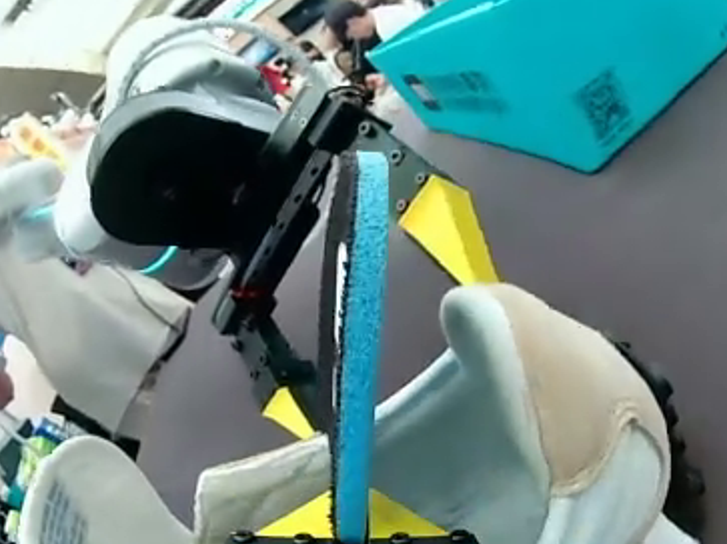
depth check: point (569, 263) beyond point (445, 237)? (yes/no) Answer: yes
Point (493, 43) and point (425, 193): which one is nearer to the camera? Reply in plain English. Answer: I'd say point (425, 193).
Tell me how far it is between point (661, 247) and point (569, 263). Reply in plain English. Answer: About 6 centimetres.
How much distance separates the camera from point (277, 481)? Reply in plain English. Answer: About 12 centimetres from the camera.
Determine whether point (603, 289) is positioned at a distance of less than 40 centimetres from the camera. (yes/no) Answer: yes
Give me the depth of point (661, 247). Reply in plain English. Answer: Somewhere near 19 centimetres.
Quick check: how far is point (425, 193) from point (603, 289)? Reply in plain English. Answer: I get 14 centimetres.
